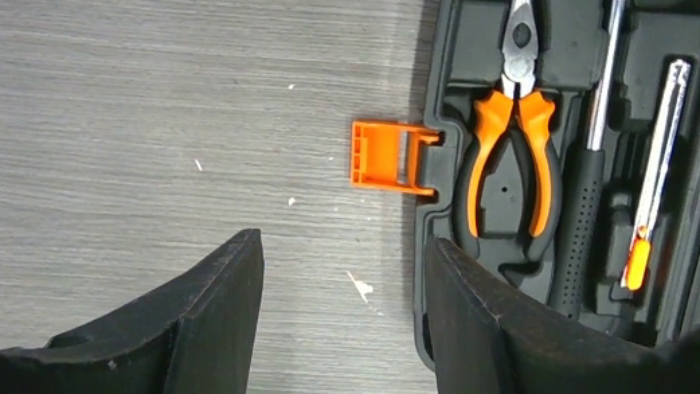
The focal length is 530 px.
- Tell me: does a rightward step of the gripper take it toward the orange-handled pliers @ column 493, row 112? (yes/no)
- yes
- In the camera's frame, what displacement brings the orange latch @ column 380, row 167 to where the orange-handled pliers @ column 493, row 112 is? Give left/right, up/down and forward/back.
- right: 6 cm, then up: 3 cm, then back: 3 cm
